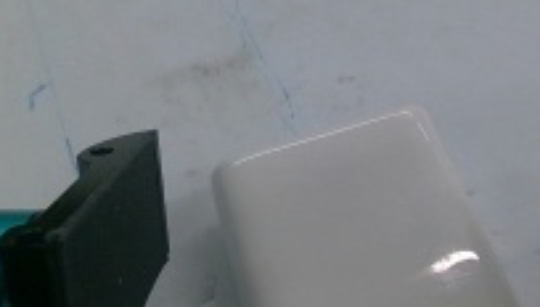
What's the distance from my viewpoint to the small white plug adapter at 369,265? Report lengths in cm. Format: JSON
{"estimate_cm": 10.1}
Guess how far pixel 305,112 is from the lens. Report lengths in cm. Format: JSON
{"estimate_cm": 14.8}
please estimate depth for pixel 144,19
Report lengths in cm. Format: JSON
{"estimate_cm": 16.7}
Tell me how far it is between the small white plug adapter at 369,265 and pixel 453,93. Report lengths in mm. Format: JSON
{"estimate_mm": 64}
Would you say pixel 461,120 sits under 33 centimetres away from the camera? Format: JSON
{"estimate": true}
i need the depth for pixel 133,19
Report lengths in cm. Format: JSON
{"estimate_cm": 16.7}
